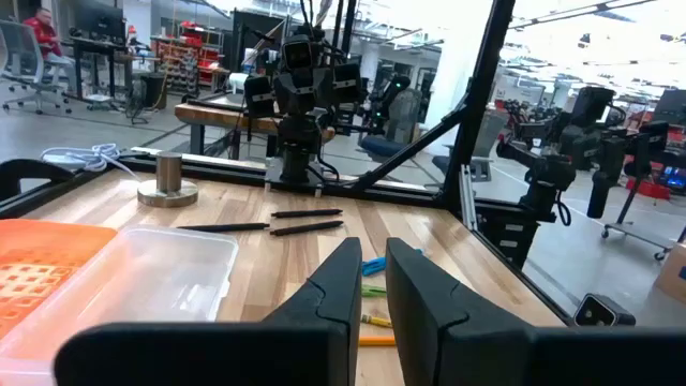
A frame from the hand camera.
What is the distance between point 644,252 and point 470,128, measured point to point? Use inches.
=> about 150.2 inches
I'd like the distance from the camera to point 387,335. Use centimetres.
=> about 37.2 centimetres
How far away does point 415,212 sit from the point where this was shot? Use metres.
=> about 0.755 metres
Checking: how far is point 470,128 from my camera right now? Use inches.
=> about 29.5 inches
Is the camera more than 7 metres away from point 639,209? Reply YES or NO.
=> NO
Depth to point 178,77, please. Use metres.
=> about 4.846 metres
